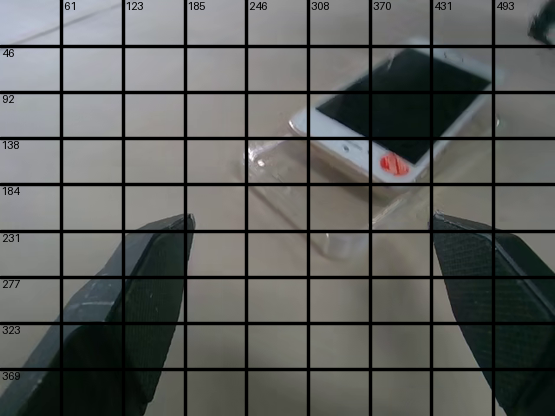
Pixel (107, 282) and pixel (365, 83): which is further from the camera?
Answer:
pixel (365, 83)
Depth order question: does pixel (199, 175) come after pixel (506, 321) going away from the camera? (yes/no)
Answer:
yes
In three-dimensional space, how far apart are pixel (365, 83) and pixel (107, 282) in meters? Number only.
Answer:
0.152
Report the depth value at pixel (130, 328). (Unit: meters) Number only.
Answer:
0.061
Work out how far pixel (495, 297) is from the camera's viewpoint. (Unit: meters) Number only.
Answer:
0.070
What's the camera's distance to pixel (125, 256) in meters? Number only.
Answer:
0.069
